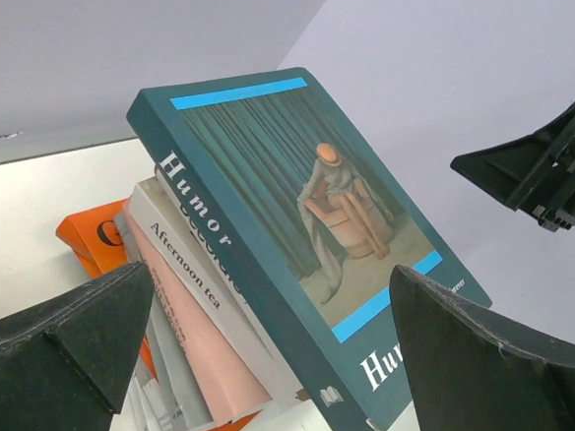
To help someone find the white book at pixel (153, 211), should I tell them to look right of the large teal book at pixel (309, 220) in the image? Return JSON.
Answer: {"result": "no"}
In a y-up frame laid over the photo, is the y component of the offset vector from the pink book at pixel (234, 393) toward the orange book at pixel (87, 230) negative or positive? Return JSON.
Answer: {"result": "positive"}
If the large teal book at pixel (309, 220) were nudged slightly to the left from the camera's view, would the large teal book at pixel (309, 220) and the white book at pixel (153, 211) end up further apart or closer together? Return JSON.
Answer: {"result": "closer together"}
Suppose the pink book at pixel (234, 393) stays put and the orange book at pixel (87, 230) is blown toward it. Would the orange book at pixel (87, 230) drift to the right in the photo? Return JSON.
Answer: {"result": "yes"}
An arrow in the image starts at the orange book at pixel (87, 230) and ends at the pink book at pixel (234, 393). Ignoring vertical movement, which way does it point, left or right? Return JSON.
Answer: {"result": "right"}
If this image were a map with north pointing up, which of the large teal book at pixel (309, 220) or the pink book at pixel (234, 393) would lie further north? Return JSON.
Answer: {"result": "the large teal book"}
